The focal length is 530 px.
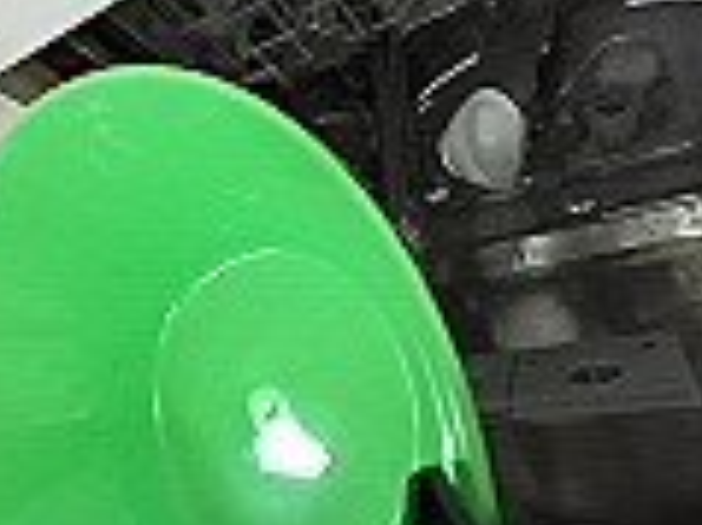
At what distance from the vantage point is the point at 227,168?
0.167 meters

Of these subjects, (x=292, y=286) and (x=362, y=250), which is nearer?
(x=362, y=250)

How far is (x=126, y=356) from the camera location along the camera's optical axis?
8.17 inches

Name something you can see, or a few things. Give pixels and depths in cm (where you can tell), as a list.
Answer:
- white dish (480,138)
- green bowl (174,321): 20.7 cm

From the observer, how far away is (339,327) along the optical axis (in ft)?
0.584

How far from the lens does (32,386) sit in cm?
19.8

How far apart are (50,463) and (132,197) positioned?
0.102 m

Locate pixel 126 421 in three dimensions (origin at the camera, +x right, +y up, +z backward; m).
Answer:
(-0.085, -0.061, -0.206)

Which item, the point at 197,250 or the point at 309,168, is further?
the point at 197,250

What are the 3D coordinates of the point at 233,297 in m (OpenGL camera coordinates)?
(-0.043, -0.013, -0.195)

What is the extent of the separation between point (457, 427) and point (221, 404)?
109mm

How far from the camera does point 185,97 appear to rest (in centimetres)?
15.3

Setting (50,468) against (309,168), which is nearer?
(309,168)

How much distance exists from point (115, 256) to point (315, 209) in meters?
0.086

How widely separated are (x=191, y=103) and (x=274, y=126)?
0.032 metres

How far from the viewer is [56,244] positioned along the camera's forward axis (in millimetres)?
193

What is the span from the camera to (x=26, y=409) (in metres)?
0.198

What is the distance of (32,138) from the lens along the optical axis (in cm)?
17.6
